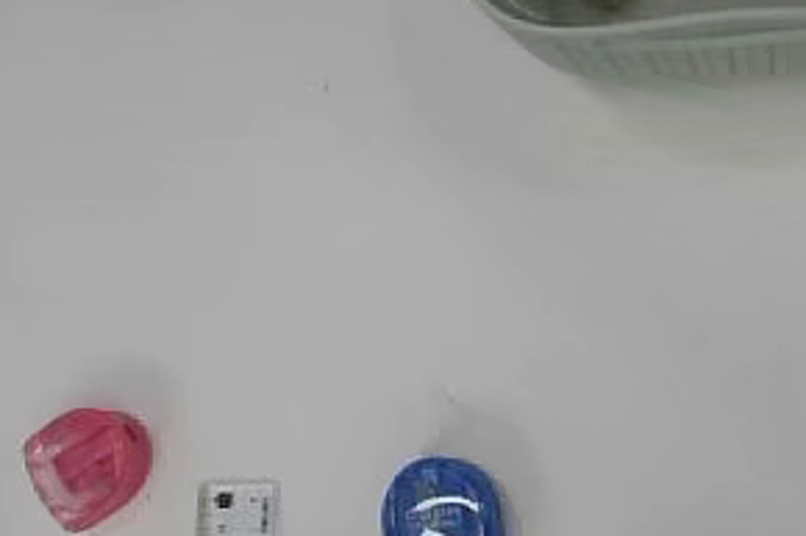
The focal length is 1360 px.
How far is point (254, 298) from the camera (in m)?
0.47
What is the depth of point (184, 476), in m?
0.47
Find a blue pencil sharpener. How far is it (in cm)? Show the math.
Pixel: (443, 509)
Endpoints: (382, 522), (501, 522)
Size in the image = 501 - 382 = 119 px
Real size ≈ 3.8 cm
Distance from the camera = focal length × real size / size in the image = 1360 × 3.8 / 119 = 43.4 cm
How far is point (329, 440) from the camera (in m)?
0.46
